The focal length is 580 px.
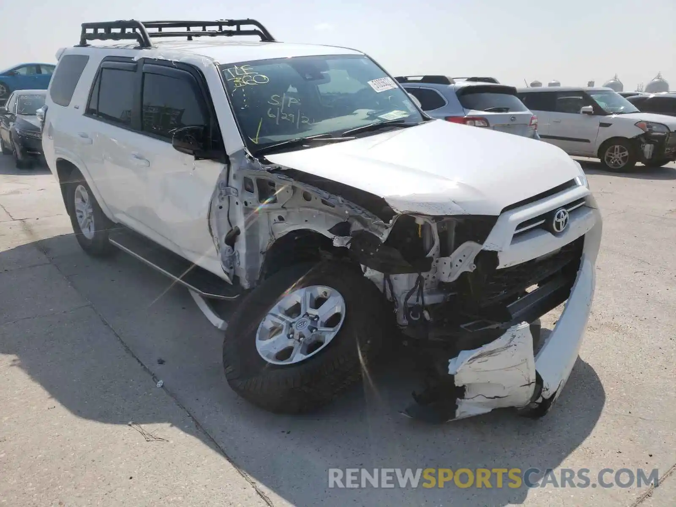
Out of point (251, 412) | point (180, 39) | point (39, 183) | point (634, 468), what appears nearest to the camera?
point (634, 468)

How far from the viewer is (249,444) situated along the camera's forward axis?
121 inches

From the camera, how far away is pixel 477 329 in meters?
2.92

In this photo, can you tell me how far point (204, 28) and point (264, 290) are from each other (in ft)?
12.4

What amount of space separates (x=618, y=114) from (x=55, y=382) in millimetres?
11326

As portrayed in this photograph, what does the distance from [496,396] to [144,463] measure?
1801mm

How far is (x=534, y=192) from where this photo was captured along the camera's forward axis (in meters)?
3.06

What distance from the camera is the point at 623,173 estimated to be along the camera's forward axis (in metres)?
11.2

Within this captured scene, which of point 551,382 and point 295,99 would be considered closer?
point 551,382

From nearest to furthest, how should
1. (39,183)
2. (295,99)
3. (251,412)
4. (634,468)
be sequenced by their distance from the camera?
(634,468) → (251,412) → (295,99) → (39,183)

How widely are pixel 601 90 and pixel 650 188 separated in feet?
12.0

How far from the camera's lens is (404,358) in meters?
3.84

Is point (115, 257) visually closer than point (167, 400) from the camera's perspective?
No

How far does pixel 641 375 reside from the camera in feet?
11.9

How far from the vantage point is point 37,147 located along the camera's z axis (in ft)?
39.1

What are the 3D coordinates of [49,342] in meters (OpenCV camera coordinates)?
(-2.10, 0.65, 4.23)

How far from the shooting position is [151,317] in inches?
183

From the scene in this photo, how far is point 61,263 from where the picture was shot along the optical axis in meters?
5.90

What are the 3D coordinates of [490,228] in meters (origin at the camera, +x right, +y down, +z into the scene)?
(0.74, -0.12, 2.80)

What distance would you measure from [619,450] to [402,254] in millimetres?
1474

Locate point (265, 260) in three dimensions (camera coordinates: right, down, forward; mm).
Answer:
(-456, 44, 3676)

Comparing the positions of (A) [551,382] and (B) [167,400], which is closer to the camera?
(A) [551,382]

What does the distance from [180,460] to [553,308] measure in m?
2.28
